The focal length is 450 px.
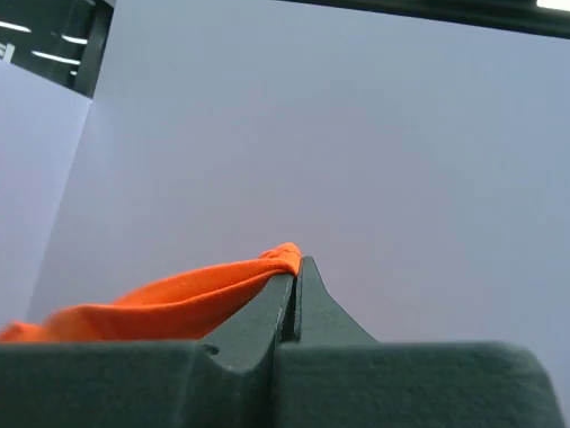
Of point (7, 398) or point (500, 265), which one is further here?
point (500, 265)

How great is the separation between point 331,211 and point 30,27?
3590 millimetres

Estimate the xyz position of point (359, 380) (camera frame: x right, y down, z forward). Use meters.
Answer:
(0.005, 0.012, 0.032)

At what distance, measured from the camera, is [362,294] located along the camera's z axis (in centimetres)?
73.7

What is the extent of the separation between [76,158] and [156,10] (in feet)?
1.191

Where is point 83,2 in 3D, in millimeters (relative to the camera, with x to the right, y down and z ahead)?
(-1626, -1713, 3672)

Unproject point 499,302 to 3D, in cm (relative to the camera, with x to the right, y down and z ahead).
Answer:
(33.1, 13.6, 66.4)

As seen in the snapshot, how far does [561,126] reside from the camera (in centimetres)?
65.3

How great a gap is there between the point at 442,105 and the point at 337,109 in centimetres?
17.8

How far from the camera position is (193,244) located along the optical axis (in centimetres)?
85.1

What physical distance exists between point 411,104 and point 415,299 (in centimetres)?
32.3

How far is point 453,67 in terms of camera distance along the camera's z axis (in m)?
0.716

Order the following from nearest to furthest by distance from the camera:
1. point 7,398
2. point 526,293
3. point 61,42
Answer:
point 7,398, point 526,293, point 61,42

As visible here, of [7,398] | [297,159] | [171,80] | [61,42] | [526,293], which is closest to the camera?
[7,398]

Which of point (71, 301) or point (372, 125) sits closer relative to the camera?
point (372, 125)

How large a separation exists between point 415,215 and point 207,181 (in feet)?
1.275

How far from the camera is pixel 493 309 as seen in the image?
2.187 feet

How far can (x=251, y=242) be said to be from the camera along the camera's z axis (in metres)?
0.811

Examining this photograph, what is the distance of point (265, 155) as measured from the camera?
81.9 centimetres

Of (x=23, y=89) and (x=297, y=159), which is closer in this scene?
(x=297, y=159)

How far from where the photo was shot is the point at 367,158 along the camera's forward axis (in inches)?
29.67

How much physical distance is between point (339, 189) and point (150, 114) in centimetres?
42.7

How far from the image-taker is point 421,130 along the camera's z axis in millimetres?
726
